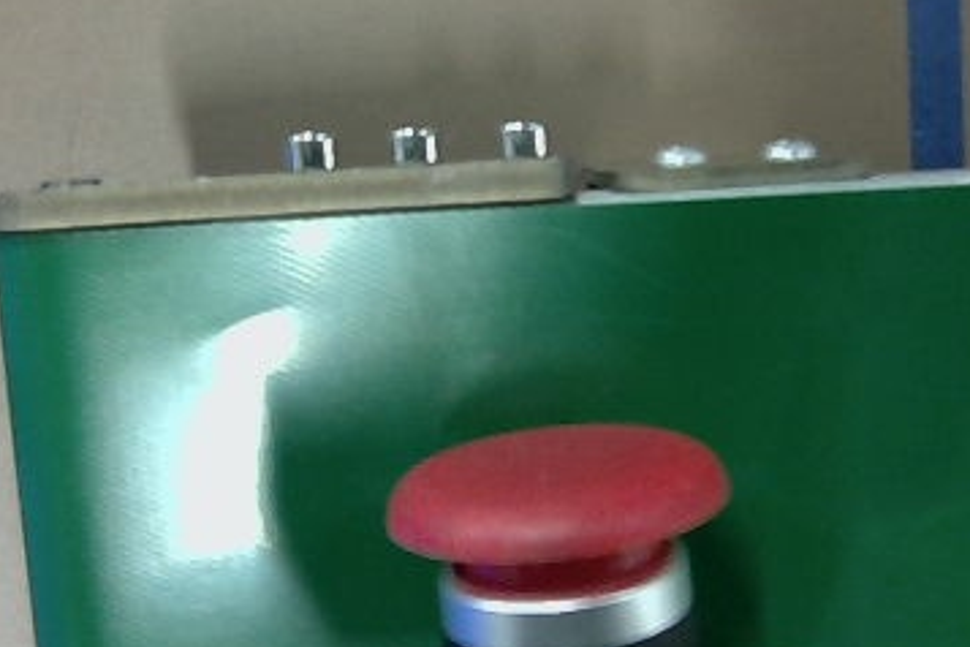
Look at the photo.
What is the maximum extent of the red-capped button, in centimeters? Roughly is fine. 4
If I'm looking through this camera, how far away is the red-capped button, in centimeters? Roughly is fine. 15
